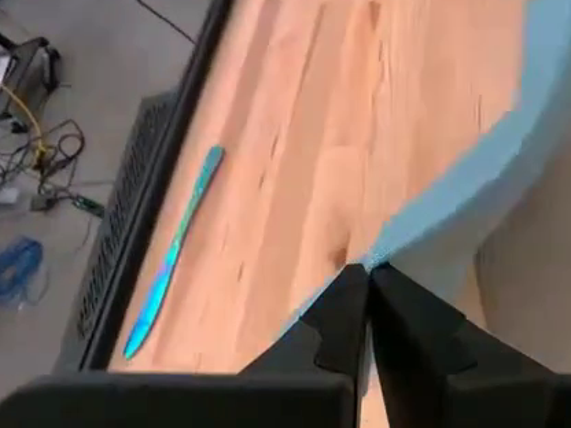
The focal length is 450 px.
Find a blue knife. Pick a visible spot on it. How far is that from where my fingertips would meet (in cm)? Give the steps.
Where the fingertips would meet: pixel (369, 286), depth ≈ 11.0 cm
Blue knife: pixel (142, 328), depth ≈ 41.9 cm
Ahead = object depth - fingertip depth = 41.9 - 11.0 = 30.9 cm
Right of the fingertips ≈ -18.6 cm
Down from the fingertips ≈ 9.4 cm
Straight-line distance = sqrt(ahead^2 + right^2 + down^2) = sqrt(30.9^2 + (-18.6)^2 + 9.4^2) = 37.3 cm
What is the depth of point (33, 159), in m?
2.295
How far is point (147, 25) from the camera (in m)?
2.397
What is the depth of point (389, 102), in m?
0.406
